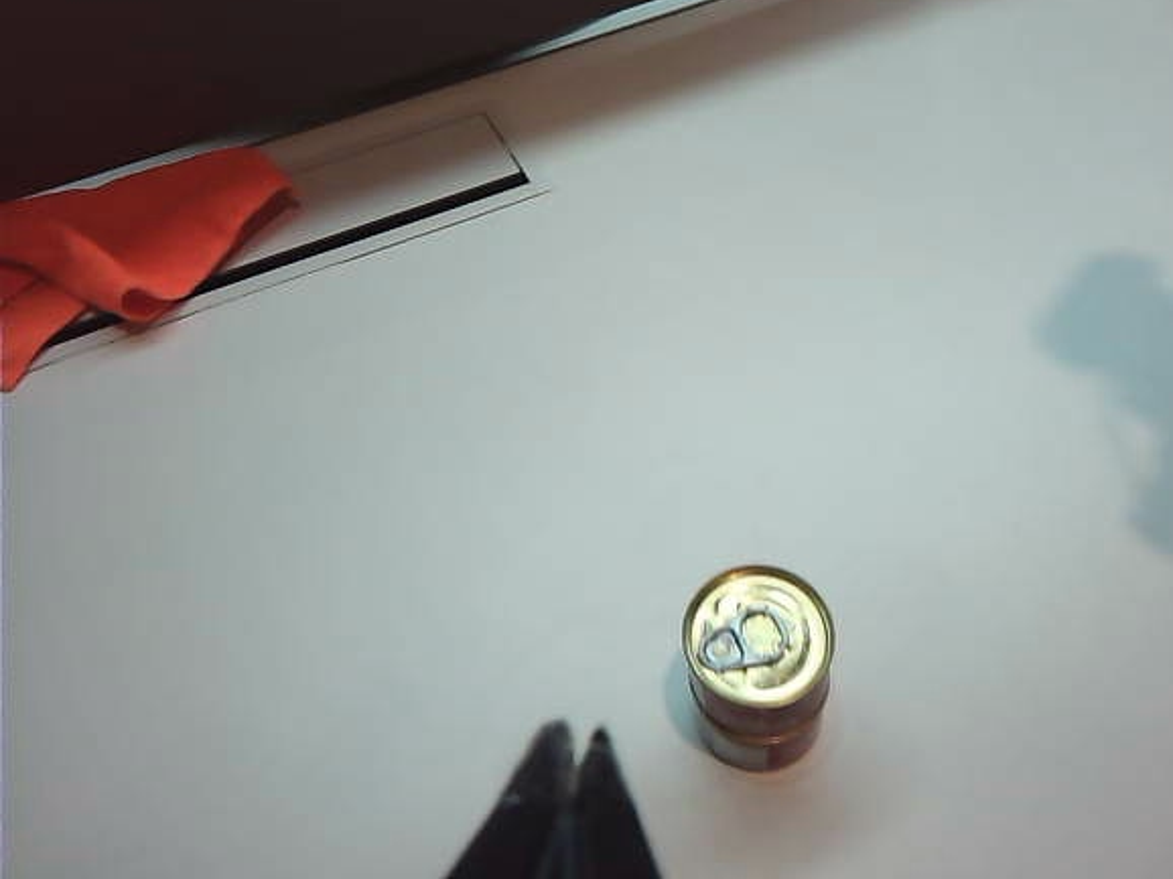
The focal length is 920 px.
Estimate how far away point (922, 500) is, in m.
0.45
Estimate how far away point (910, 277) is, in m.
0.54
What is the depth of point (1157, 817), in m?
0.35
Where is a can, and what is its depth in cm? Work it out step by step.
Location: (755, 626)
Endpoints: (688, 667), (829, 667)
Size in pixels = 829 − 688 = 141 px
True size ≈ 4.9 cm
Distance from the camera = focal length × true size / size in pixels = 920 × 4.9 / 141 = 32.0 cm
